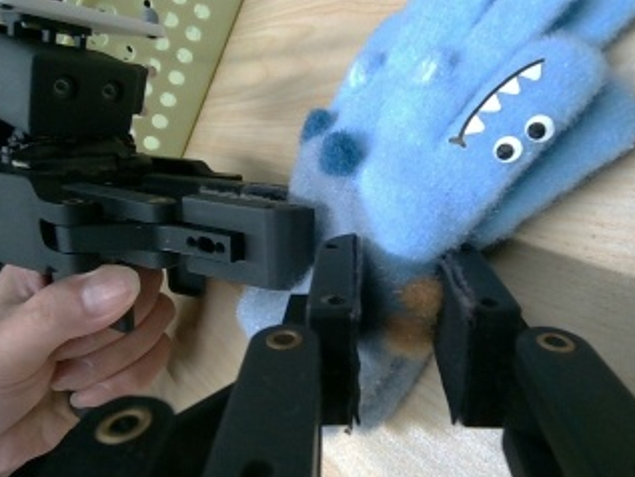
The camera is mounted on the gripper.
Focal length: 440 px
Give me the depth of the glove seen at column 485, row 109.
Around 9.5 cm.
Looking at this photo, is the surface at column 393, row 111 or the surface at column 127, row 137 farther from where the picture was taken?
The surface at column 127, row 137.
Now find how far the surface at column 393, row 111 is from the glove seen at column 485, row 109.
Around 2.4 cm.
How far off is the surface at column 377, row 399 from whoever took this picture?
Around 11.1 cm.
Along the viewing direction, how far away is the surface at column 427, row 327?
Around 8.7 cm.
